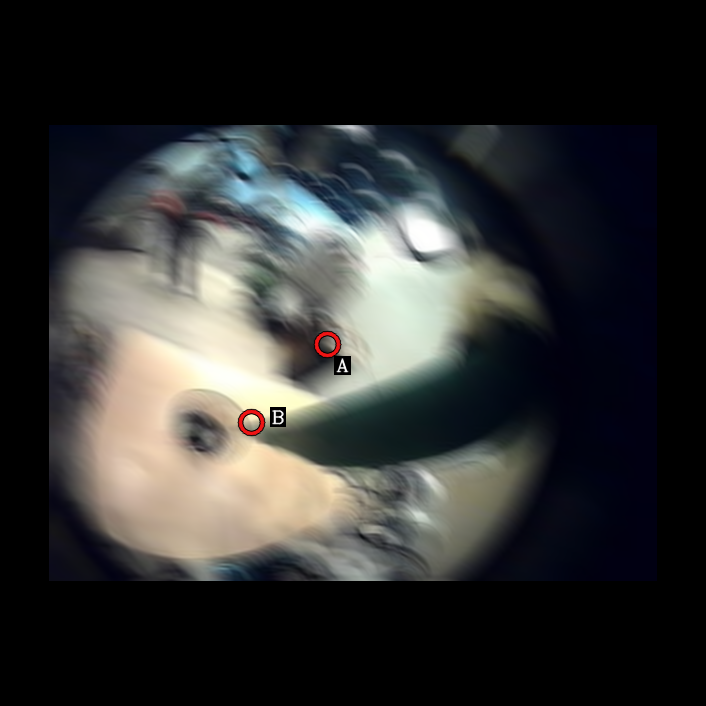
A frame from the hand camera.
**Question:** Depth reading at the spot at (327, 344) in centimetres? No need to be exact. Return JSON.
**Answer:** {"result_cm": 149}

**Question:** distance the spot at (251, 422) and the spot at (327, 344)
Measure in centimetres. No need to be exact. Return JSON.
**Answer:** {"result_cm": 121}

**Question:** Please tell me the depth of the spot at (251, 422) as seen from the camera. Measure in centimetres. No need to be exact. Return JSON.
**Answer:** {"result_cm": 53}

